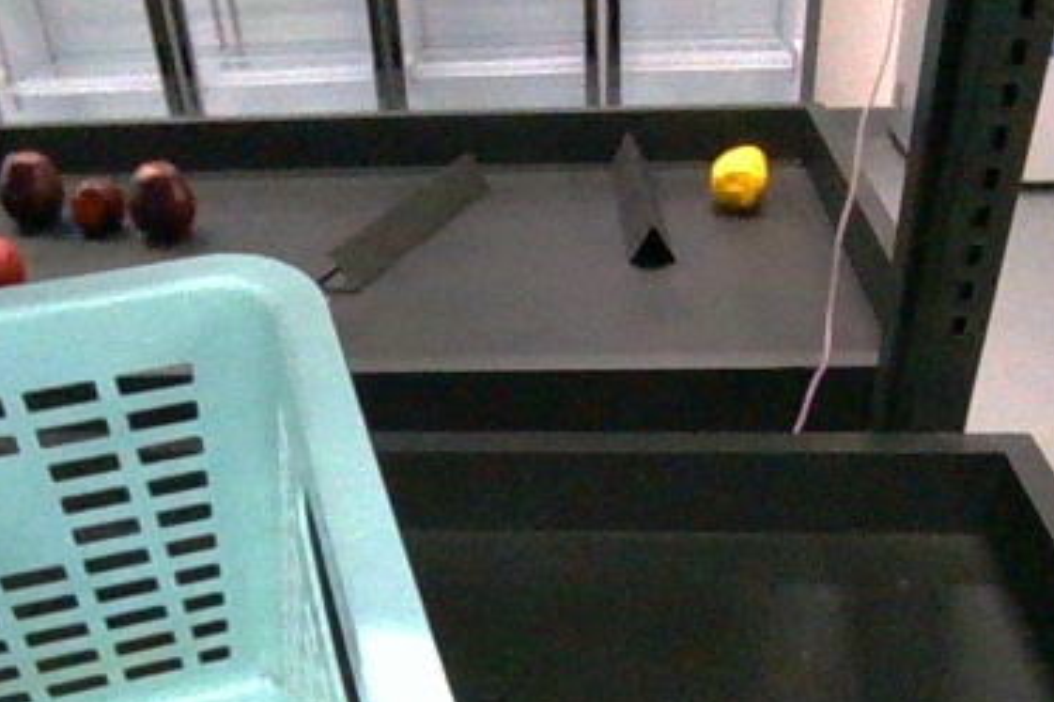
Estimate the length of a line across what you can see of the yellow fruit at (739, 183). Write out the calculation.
Actual size ≈ 8.4 cm
Endpoints: (739, 145), (739, 215)
Size in the image = 215 - 145 = 70 px
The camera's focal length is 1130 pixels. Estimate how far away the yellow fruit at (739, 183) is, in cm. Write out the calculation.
Distance from the camera = focal length · actual size / size in the image = 1130 · 8.4 / 70 = 135.6 cm
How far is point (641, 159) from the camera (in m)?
1.38
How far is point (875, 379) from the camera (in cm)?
86.9
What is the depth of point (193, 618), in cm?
45.4
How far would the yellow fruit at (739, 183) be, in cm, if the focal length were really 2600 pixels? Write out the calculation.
Distance from the camera = focal length · actual size / size in the image = 2600 · 8.4 / 70 = 312.0 cm
